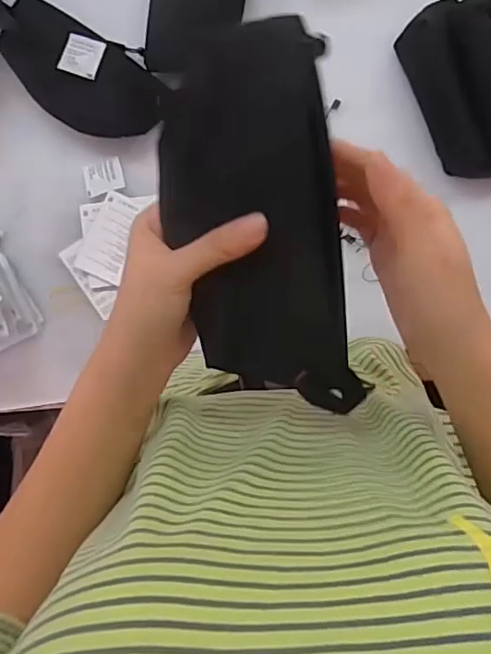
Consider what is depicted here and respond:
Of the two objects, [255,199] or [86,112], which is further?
[86,112]

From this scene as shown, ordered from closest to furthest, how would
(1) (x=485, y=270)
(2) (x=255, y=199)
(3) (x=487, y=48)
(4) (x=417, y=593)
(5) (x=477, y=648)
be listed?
(5) (x=477, y=648) < (4) (x=417, y=593) < (2) (x=255, y=199) < (3) (x=487, y=48) < (1) (x=485, y=270)

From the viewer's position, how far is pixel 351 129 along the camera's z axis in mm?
595

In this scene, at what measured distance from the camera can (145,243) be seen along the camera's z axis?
1.021 feet

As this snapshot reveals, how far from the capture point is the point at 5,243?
23.83 inches

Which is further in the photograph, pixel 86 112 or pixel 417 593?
pixel 86 112

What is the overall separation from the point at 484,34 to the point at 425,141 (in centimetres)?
11.4

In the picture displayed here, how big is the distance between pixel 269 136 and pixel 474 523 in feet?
0.64

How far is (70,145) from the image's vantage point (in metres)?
0.59

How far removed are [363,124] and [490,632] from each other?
0.51m

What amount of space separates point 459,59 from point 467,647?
1.782 feet

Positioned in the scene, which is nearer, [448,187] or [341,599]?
[341,599]

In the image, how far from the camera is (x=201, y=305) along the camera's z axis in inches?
12.15

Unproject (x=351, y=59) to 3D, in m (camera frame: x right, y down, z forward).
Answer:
(0.117, -0.297, 0.587)

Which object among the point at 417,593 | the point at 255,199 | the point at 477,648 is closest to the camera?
the point at 477,648

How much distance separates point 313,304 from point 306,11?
1.453 ft

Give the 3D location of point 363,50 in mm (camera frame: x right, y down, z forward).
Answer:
(131, -307, 586)

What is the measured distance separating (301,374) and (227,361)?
4.4cm

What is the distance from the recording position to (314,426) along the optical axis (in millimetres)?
350

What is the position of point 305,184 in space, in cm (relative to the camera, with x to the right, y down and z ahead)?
(2.9, -7.0, 26.2)

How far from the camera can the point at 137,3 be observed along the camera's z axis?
57.3cm

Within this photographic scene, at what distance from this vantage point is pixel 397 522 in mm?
250

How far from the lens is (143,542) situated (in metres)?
0.24
